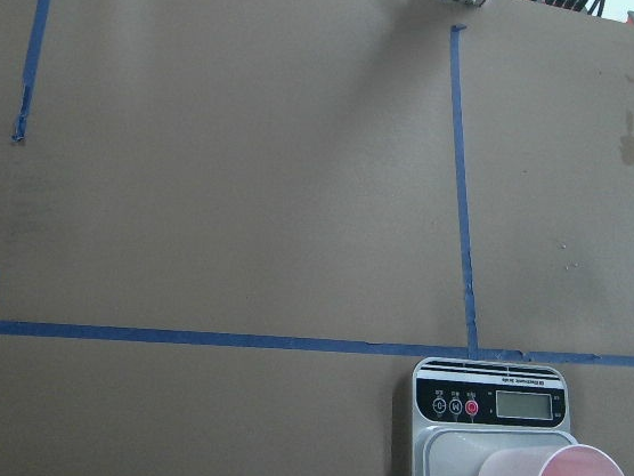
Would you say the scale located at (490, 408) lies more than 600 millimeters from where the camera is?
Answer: Nope.
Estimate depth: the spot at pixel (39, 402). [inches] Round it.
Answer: Around 15 inches.
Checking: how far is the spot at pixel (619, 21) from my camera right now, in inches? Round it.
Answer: Around 26 inches.
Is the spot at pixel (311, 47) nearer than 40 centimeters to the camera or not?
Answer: Nope.
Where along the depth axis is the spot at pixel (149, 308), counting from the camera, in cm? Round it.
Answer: Around 41 centimeters.
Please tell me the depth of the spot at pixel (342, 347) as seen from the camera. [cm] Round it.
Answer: Around 45 centimeters.
